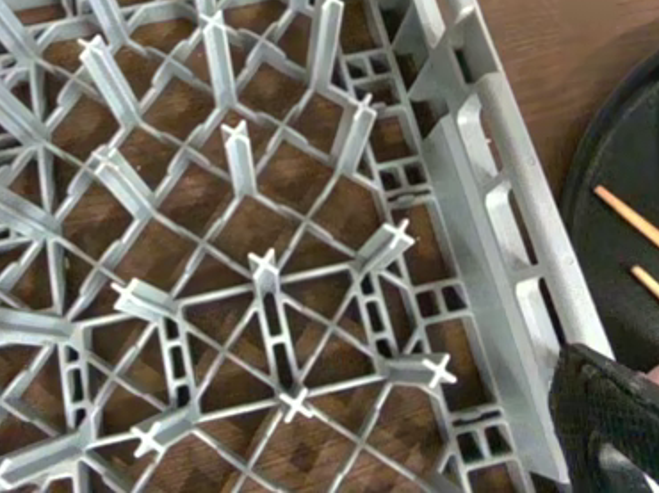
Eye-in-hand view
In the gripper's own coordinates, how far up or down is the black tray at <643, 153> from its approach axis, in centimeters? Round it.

6 cm down

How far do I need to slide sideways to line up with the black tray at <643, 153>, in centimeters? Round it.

21 cm to the right

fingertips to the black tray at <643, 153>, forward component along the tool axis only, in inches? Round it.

Approx. 9 in

